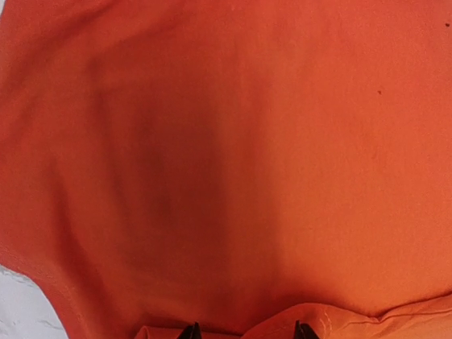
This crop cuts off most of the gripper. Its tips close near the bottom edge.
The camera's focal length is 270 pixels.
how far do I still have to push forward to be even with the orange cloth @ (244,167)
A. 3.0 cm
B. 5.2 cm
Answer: B.
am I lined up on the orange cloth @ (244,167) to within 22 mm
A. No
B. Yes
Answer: A.
